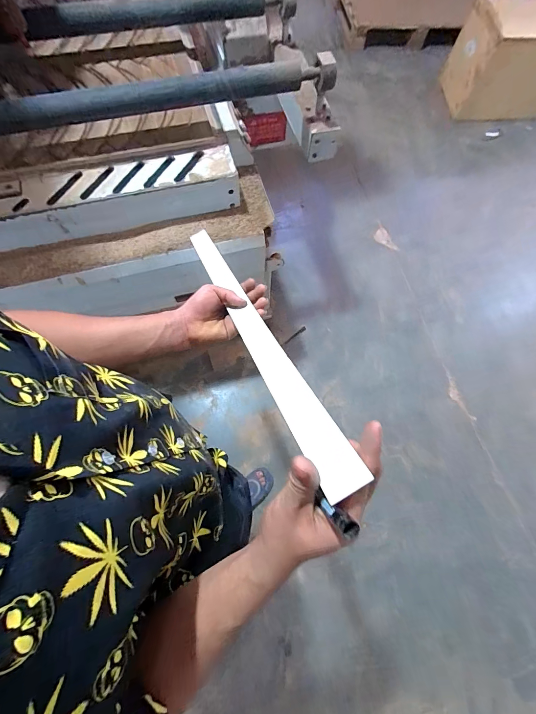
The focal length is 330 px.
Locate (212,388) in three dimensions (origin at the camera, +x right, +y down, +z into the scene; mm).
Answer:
(-268, 150, 1574)

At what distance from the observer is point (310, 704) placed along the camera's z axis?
1.156m

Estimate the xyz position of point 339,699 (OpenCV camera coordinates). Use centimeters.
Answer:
(26.4, 126.0, 115.8)

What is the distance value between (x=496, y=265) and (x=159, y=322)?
2048mm

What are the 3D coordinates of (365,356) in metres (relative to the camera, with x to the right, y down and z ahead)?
(0.507, -0.007, 1.678)

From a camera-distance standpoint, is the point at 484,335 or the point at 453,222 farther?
the point at 453,222

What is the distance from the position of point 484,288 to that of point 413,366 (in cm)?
65.6

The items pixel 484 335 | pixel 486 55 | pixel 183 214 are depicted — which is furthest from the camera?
pixel 486 55

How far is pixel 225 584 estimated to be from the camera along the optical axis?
31.9cm

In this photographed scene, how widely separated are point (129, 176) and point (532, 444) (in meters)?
1.963

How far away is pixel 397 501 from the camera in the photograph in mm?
1367

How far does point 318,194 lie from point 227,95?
119.1 cm

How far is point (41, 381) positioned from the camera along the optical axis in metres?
0.260

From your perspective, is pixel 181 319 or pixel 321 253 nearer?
pixel 181 319

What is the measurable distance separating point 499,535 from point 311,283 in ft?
4.751

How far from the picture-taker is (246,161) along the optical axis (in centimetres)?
103.8

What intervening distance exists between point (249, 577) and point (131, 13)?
1.369 m

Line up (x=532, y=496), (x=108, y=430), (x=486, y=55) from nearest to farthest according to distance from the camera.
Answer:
(x=108, y=430), (x=532, y=496), (x=486, y=55)

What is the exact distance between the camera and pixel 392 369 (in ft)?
5.422

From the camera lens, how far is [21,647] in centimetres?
16.5

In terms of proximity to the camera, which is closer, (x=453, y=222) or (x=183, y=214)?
(x=183, y=214)

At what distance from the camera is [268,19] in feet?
3.348

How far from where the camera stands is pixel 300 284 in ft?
5.844
